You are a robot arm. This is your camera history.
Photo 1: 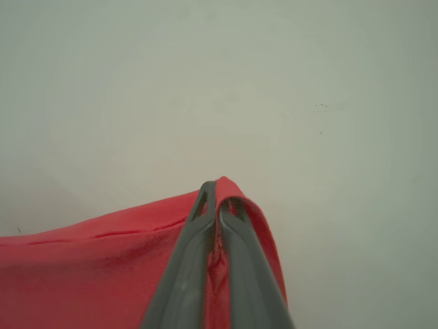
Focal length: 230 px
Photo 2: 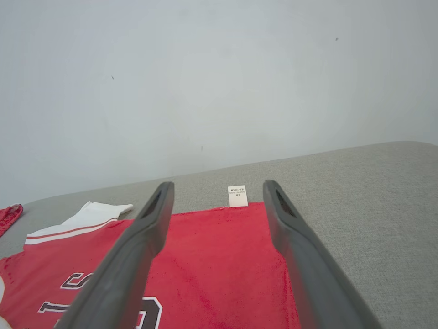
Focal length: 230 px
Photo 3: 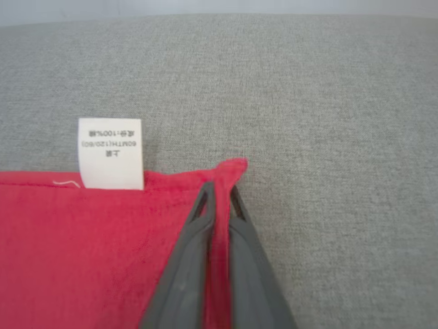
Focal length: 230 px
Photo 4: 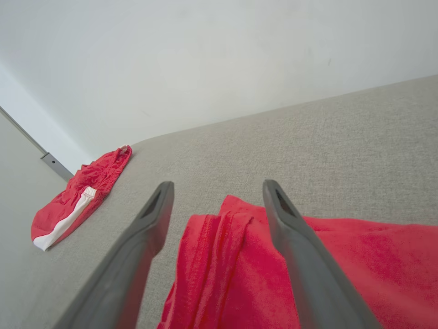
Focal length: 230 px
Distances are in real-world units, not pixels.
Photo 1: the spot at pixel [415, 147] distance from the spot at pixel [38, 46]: 42.6 centimeters.
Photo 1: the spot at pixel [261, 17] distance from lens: 22.3 centimeters.
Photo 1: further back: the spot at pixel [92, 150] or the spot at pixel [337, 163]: The spot at pixel [92, 150].
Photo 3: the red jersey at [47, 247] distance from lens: 9.6 centimeters.
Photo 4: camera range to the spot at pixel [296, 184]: 21.1 centimeters.
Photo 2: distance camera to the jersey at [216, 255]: 25.0 centimeters.
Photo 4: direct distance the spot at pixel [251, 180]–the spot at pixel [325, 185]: 7.7 centimeters.
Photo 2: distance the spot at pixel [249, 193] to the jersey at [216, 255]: 12.9 centimeters.
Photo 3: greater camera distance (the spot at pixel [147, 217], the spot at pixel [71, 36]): The spot at pixel [71, 36].
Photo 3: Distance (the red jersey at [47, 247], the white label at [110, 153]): 5.1 centimeters.
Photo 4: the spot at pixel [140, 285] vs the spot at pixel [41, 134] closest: The spot at pixel [140, 285].
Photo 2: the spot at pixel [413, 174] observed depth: 30.8 centimeters.
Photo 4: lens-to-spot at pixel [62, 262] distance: 31.3 centimeters.
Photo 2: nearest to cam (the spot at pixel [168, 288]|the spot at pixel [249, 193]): The spot at pixel [168, 288].
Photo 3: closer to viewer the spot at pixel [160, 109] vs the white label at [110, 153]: The white label at [110, 153].
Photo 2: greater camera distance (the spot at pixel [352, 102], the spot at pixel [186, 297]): The spot at pixel [352, 102].
